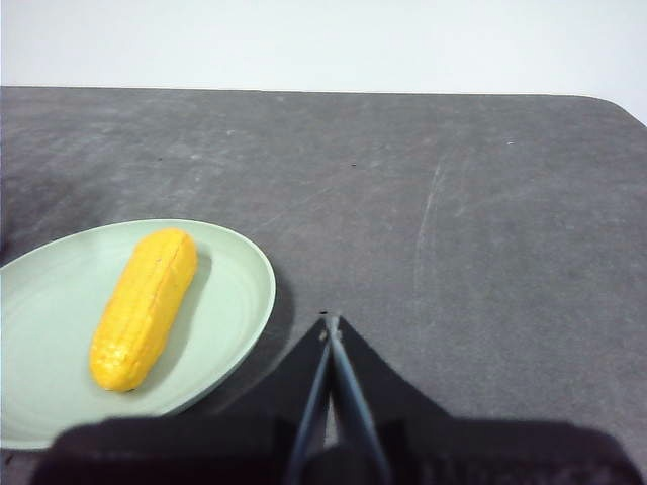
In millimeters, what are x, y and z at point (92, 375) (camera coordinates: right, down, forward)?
(-125, 71, 241)

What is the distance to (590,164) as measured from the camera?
50.3 cm

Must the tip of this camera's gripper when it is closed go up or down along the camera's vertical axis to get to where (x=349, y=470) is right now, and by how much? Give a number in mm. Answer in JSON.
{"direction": "down", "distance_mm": 19}

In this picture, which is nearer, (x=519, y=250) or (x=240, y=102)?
(x=519, y=250)

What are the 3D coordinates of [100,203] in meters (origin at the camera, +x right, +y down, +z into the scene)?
(-0.222, -0.036, 0.440)

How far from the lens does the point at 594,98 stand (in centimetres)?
71.3

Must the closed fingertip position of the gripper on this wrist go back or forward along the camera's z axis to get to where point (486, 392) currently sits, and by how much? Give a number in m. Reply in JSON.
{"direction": "forward", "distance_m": 0.122}

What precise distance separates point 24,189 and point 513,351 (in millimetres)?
477

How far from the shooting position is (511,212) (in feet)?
1.371

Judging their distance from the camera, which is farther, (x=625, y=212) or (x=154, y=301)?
(x=625, y=212)

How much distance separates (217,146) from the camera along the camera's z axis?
55.7 cm

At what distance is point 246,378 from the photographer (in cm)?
26.6

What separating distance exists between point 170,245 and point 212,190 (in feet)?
0.526

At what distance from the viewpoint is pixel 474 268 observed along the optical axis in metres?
0.349

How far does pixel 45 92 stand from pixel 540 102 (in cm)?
79.0

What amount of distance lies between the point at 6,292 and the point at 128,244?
84 millimetres

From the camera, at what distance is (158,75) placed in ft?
2.505

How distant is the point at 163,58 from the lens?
74.8 cm

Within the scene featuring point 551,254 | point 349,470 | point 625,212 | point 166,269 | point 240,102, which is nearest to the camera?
point 349,470

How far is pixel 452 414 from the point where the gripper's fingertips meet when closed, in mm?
145

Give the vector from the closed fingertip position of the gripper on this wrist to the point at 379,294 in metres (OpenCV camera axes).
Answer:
(0.034, 0.012, 0.192)

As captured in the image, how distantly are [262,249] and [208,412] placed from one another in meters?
0.155

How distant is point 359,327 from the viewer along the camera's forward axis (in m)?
0.299

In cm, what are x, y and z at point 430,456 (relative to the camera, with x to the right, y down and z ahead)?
(1.1, 2.5, 5.3)

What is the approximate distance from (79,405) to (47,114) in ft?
1.863

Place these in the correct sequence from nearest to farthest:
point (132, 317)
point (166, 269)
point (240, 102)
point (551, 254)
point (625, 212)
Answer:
1. point (132, 317)
2. point (166, 269)
3. point (551, 254)
4. point (625, 212)
5. point (240, 102)

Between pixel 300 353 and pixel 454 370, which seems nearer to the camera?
pixel 300 353
